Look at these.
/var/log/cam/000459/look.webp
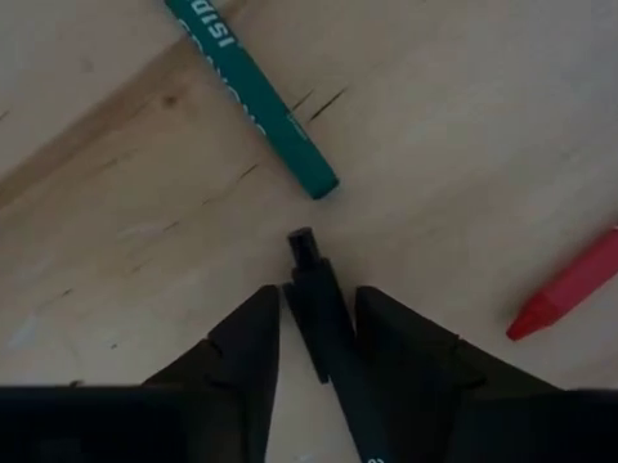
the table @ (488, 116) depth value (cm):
10.3
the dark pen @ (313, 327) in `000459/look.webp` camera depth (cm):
10.9
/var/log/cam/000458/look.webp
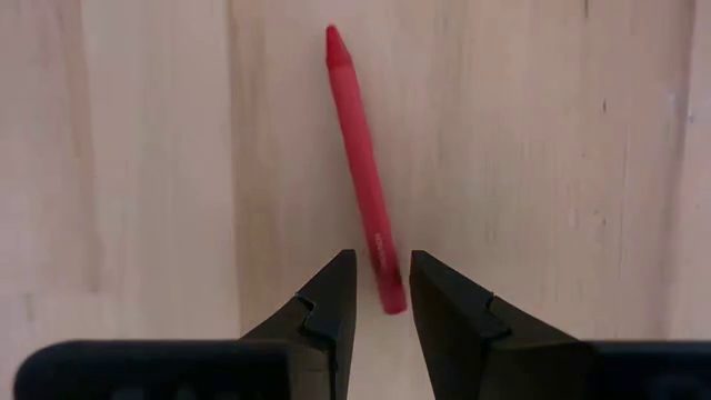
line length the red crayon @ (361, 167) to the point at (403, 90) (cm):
2.6
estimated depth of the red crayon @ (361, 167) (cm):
10.3
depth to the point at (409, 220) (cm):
11.0
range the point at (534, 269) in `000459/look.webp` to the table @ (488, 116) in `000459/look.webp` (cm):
4.3
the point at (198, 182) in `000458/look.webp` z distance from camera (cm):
11.1
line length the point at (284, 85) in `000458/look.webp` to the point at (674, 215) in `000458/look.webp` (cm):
12.3
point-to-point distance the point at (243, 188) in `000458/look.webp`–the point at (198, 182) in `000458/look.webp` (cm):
1.4
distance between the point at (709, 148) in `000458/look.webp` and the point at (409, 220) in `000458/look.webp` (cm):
9.0
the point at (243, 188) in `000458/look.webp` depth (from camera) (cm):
11.1
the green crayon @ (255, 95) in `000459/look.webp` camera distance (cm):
9.2
